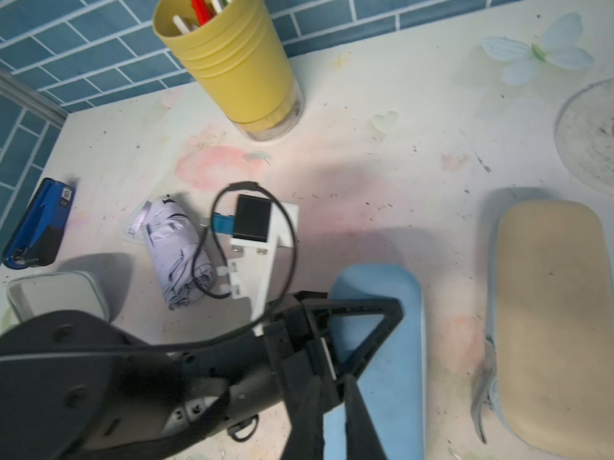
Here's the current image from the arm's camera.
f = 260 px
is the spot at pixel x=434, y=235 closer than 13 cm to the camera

nope

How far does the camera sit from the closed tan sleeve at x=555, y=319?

18 cm

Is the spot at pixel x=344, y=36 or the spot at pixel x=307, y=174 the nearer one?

the spot at pixel x=307, y=174

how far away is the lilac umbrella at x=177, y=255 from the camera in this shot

34 cm

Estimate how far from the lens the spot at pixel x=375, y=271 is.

18 cm

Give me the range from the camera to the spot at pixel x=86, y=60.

55 cm

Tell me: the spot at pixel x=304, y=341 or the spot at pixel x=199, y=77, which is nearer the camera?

the spot at pixel x=304, y=341

